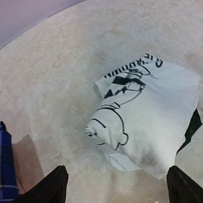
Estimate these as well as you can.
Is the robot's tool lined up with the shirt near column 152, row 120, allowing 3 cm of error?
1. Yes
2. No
2
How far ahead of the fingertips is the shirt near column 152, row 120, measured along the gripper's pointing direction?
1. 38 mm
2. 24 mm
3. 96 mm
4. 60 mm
3
